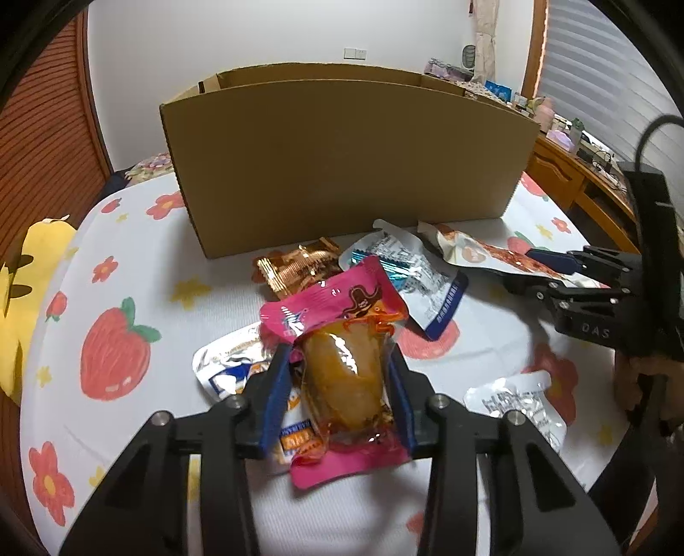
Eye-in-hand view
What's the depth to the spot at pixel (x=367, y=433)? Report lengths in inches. 3.9 in
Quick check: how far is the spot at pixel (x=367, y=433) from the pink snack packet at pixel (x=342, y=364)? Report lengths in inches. 1.3 in
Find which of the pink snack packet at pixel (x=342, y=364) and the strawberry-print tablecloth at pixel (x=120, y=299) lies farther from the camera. the strawberry-print tablecloth
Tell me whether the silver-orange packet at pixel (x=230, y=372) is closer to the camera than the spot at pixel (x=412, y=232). yes
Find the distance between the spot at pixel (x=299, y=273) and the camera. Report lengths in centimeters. 16.1 cm
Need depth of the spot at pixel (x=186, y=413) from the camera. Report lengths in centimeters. 11.2 cm
